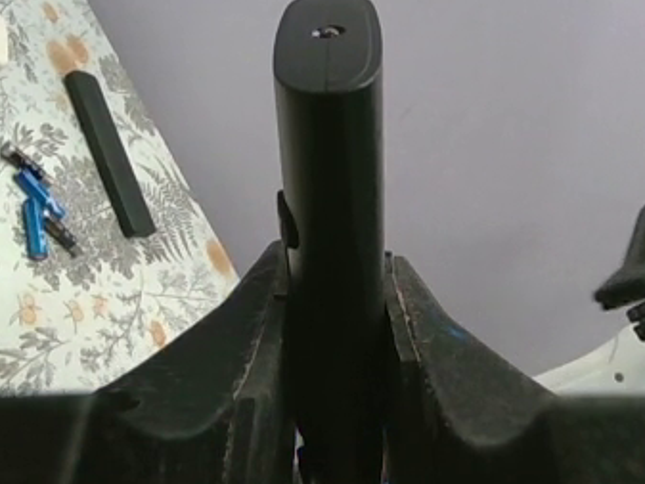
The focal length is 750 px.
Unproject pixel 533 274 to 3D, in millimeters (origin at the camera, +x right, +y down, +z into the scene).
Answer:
(221, 33, 785)

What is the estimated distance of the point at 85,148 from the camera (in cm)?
61.2

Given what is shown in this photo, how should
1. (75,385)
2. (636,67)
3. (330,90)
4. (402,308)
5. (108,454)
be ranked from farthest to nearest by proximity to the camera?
(636,67) > (75,385) > (402,308) > (330,90) > (108,454)

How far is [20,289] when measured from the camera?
0.470m

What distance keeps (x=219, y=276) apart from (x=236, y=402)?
0.669 metres

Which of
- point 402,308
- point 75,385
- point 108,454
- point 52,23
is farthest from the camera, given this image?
point 52,23

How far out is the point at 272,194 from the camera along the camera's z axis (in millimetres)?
807

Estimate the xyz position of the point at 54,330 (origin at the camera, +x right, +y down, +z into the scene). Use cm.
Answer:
(-16.8, 5.4, 48.3)

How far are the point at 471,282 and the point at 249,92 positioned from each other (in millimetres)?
308

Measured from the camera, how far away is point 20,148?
530 millimetres

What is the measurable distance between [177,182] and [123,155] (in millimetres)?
107

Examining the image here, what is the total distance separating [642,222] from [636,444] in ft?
0.629

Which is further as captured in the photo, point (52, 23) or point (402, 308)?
point (52, 23)

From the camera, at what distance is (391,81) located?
758 millimetres

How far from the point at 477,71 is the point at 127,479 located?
0.743 metres

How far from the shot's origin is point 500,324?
2.641 feet

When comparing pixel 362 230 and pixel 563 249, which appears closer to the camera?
pixel 362 230

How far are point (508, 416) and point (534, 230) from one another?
731 millimetres

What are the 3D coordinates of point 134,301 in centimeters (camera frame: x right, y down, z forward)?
(-14.2, 4.4, 58.3)

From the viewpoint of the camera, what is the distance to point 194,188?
81.6 cm

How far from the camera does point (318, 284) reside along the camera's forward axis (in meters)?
0.099

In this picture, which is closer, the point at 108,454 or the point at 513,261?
the point at 108,454

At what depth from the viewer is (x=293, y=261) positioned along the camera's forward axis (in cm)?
10.0
